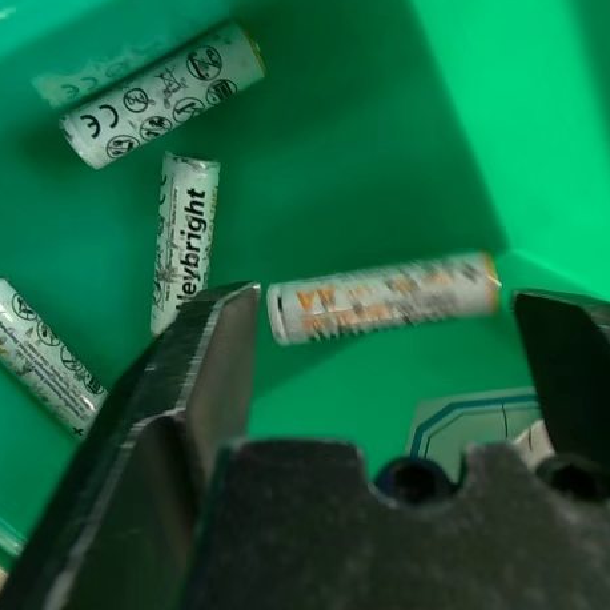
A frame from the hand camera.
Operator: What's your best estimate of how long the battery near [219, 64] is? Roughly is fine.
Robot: 6 cm
